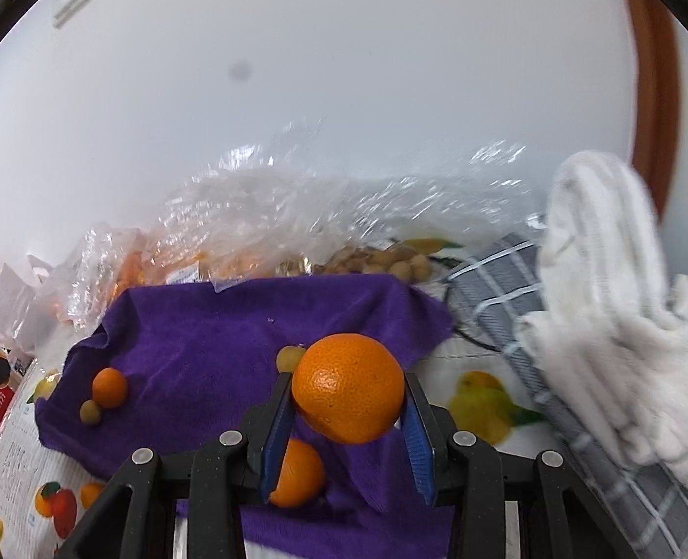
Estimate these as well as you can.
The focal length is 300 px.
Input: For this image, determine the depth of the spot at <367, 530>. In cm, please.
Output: Looks like 10.3 centimeters.
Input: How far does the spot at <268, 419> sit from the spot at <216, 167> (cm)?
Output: They're about 31.2 centimeters apart.
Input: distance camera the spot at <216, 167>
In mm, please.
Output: Close to 311 millimeters.
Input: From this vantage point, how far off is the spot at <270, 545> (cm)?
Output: Depth: 11.4 centimeters.
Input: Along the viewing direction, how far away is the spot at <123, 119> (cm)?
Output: Close to 28.7 centimeters.
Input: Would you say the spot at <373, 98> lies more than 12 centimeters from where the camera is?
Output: Yep
